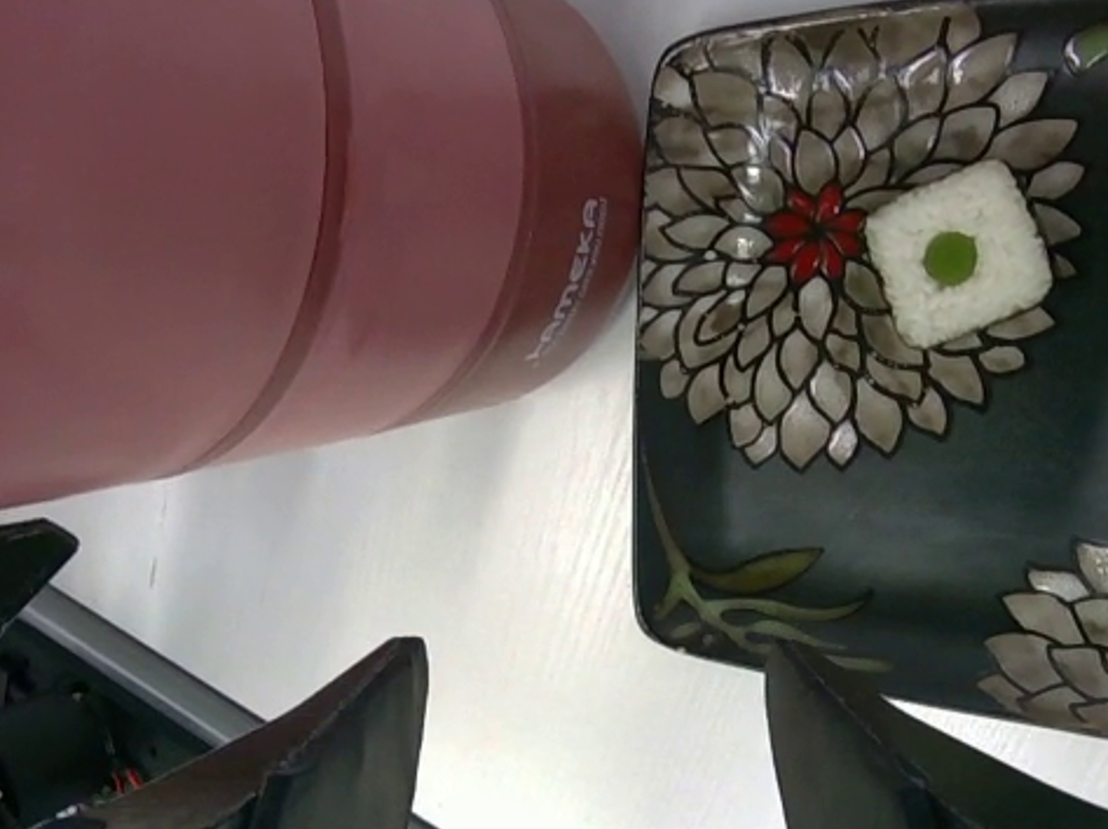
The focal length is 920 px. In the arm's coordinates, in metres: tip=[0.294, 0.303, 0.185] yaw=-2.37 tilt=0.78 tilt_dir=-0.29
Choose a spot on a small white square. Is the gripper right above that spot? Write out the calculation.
Small white square: pixel (961, 228)
Where the gripper would land: (825, 505)
Error right in the picture ≈ 0.039 m
Error up in the picture ≈ 0.080 m
Picture right, in the arm's axes = (cos(yaw), sin(yaw)) = (cos(-2.37), sin(-2.37)) = (-0.717, -0.697)
Picture up, in the arm's axes = (-sin(yaw), cos(yaw)) = (0.697, -0.717)
Move = error right × picture right + error up × picture up = 0.039 × (-0.717, -0.697) + 0.080 × (0.697, -0.717) = (0.028, -0.085) m
Goal = tip + move = (0.294, 0.303) + (0.028, -0.085) = (0.322, 0.218) m
Length of the move = √(0.028² + (-0.085)²) = 0.089 m
Lined up (within 0.02 m)? 0.089 ≥ 0.02, so no
